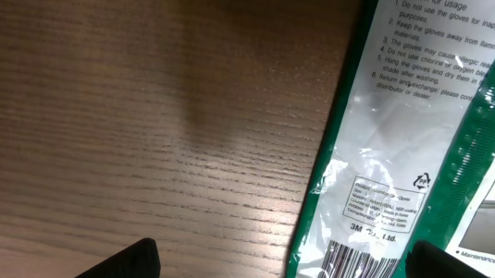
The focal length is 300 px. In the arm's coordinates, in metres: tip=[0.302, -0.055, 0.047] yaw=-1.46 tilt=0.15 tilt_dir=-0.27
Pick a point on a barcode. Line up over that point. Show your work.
Barcode: at (356, 274)
Going straight down, the gripper lands at: (273, 181)
Offset right in the picture ≈ 0.041 m
Offset up in the picture ≈ -0.046 m
Picture right, in the arm's axes = (cos(yaw), sin(yaw)) = (cos(-1.46), sin(-1.46)) = (0.111, -0.994)
Picture up, in the arm's axes = (-sin(yaw), cos(yaw)) = (0.994, 0.111)
Move = offset right × picture right + offset up × picture up = 0.041 × (0.111, -0.994) + (-0.046) × (0.994, 0.111) = (-0.041, -0.046) m
New position = tip + move = (0.302, -0.055) + (-0.041, -0.046) = (0.261, -0.101) m
Length of the move = √((-0.041)² + (-0.046)²) = 0.062 m
Lined up already (within 0.02 m)? 0.062 ≥ 0.02, so no
